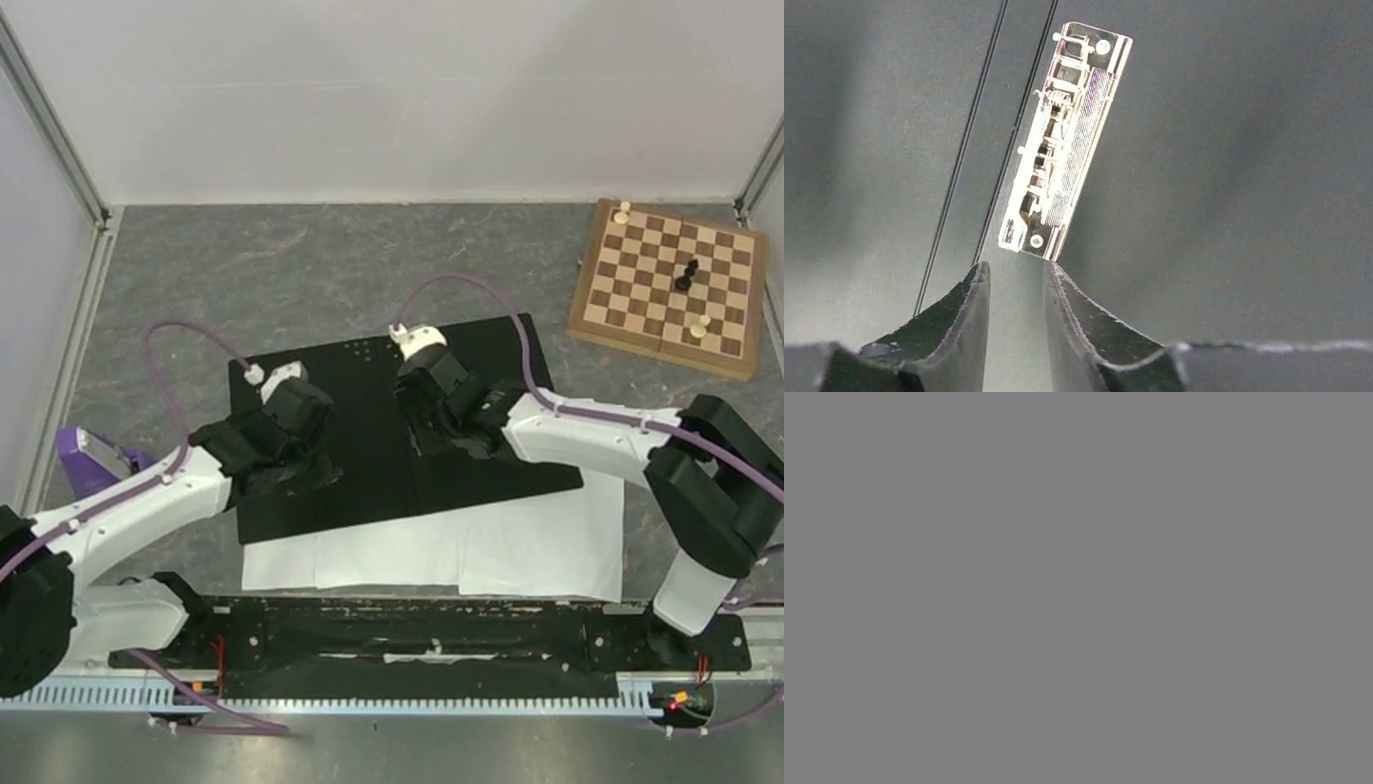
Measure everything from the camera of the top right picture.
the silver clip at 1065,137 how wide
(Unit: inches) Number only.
1.2
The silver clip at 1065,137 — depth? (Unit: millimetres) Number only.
179
